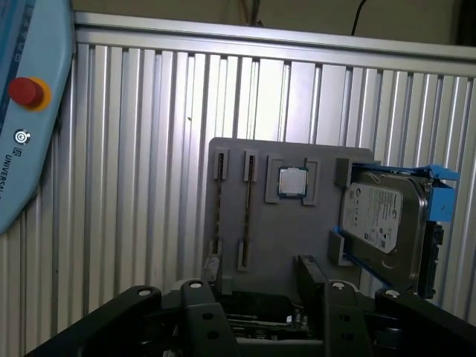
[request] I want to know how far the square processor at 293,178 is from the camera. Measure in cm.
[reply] 35.5 cm
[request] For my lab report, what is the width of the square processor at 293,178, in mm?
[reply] 34 mm
